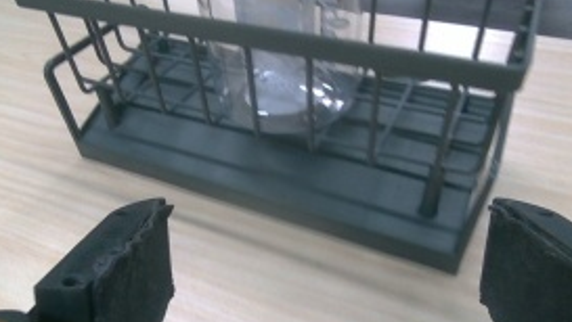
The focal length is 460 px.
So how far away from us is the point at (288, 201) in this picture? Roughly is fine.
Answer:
23 centimetres
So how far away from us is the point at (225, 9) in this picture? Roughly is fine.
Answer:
20 centimetres
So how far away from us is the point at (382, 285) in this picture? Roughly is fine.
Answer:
20 centimetres
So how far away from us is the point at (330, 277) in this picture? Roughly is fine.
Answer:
21 centimetres
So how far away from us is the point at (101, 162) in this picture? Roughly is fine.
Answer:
28 centimetres
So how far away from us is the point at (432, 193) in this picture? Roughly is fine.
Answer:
20 centimetres
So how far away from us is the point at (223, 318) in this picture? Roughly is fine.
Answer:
20 centimetres
